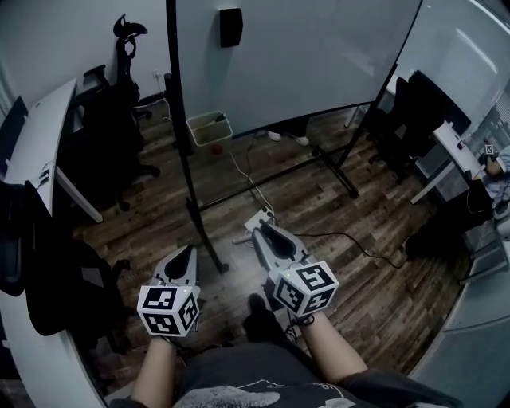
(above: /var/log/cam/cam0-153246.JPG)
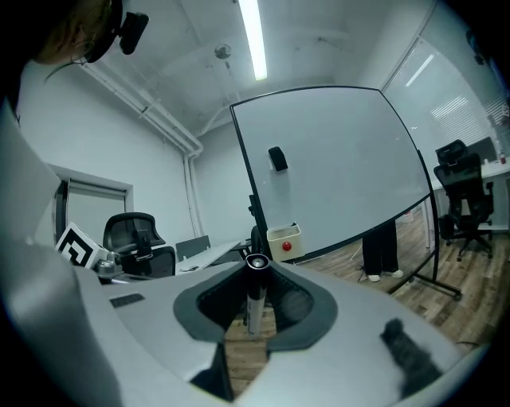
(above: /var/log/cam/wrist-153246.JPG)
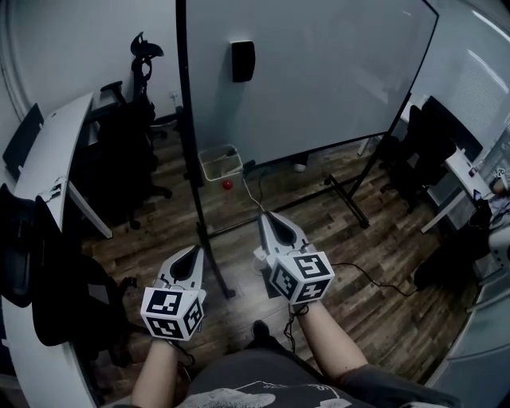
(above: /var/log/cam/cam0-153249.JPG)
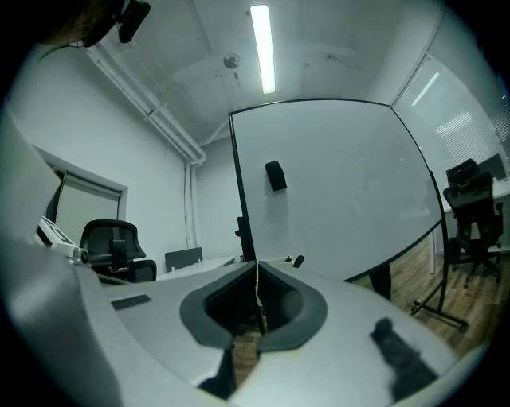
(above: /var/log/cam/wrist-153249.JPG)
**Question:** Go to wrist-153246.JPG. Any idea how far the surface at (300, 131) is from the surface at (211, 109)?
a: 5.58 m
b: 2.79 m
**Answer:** b

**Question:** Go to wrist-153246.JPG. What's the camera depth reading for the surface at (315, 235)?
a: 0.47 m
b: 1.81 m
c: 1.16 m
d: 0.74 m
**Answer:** a

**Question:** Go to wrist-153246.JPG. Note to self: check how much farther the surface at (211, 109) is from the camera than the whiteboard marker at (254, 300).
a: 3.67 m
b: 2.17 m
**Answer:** b

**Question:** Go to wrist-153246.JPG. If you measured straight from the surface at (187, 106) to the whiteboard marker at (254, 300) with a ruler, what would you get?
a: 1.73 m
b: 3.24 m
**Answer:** b

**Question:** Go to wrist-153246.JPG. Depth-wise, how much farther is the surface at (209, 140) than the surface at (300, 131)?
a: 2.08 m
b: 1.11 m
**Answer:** a

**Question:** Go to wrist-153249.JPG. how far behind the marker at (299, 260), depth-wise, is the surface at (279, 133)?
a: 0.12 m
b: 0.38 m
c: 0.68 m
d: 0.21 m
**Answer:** d

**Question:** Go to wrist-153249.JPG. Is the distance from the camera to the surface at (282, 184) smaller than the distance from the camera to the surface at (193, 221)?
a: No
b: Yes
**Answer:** b

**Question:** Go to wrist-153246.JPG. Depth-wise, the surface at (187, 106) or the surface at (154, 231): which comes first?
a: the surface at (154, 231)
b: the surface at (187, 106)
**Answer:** a

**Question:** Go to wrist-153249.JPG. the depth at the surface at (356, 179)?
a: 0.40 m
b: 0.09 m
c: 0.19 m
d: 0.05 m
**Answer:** a

